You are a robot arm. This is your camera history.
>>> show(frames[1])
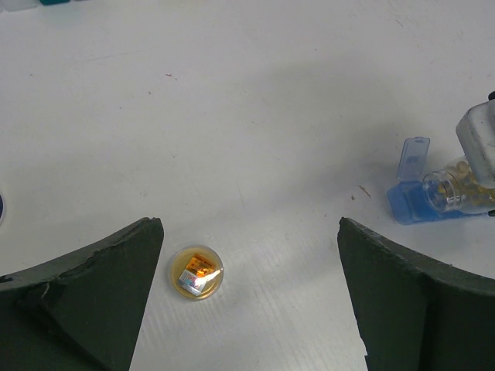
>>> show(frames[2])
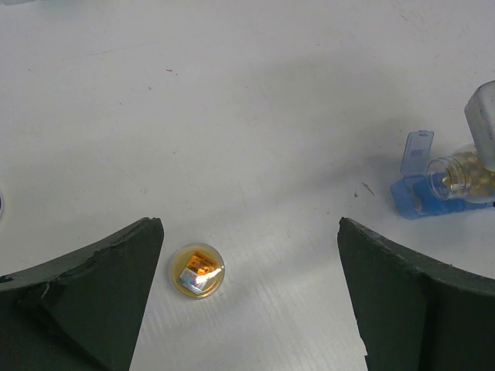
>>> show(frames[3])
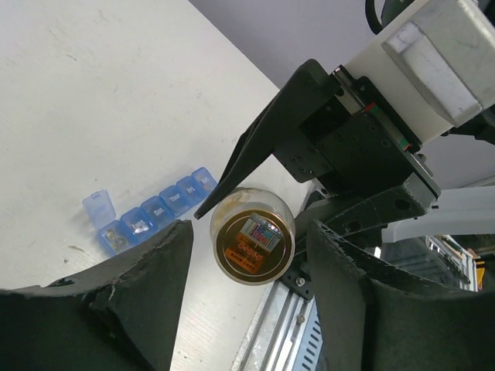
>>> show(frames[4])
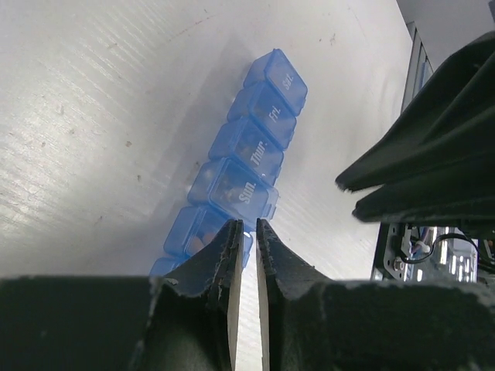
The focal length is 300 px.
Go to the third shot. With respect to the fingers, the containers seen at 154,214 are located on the left.
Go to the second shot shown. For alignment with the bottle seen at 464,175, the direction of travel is right.
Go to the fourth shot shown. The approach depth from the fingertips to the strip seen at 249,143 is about 4.4 centimeters.
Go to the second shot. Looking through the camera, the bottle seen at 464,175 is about 24.2 centimeters away.
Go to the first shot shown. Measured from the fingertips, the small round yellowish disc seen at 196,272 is 8.4 centimeters away.
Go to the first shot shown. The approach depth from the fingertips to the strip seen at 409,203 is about 8.6 centimeters.
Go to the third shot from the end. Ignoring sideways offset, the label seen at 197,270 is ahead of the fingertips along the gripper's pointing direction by 0.8 centimeters.
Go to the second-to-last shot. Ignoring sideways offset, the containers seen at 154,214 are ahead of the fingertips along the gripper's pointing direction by 12.8 centimeters.
